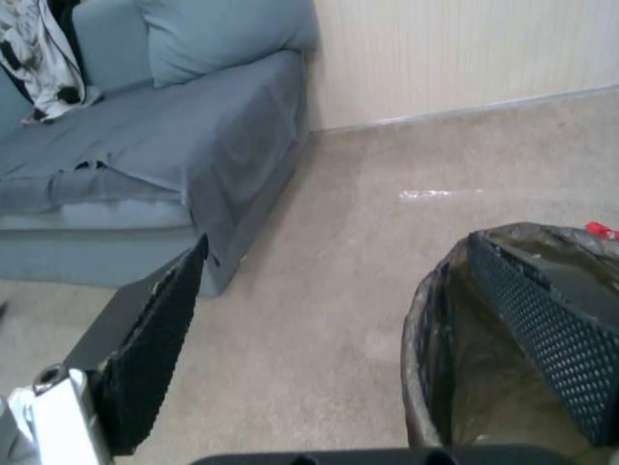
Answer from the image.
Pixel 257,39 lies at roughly 112 cm from the camera.
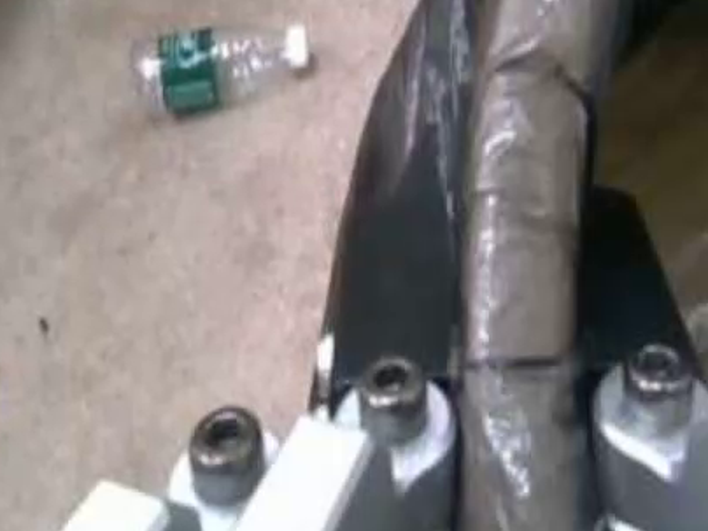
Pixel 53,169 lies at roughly 88 cm from the camera.
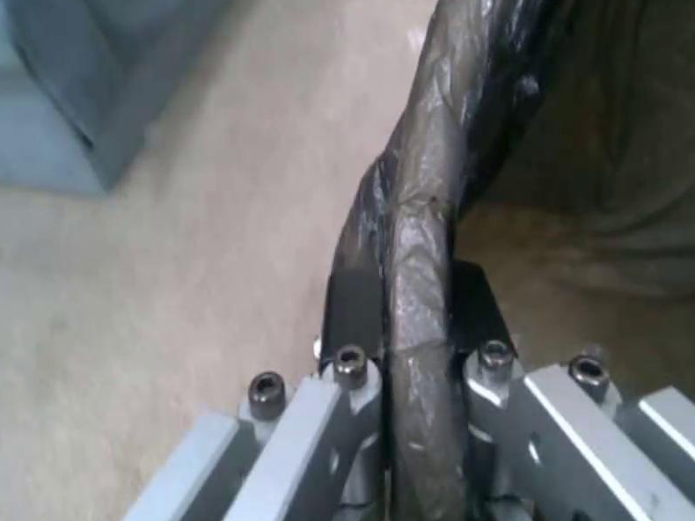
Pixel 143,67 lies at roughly 67 cm from the camera.
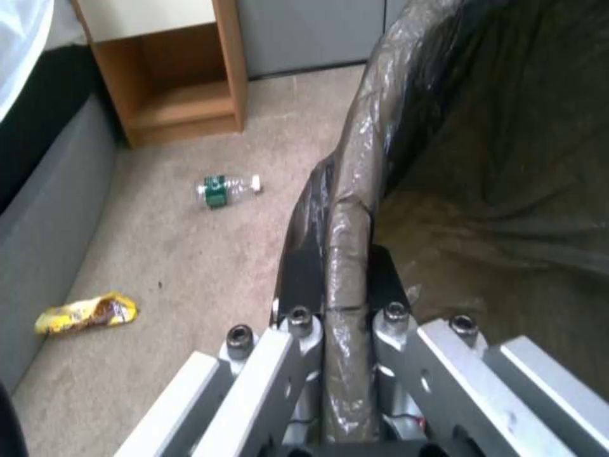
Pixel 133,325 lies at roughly 67 cm from the camera.
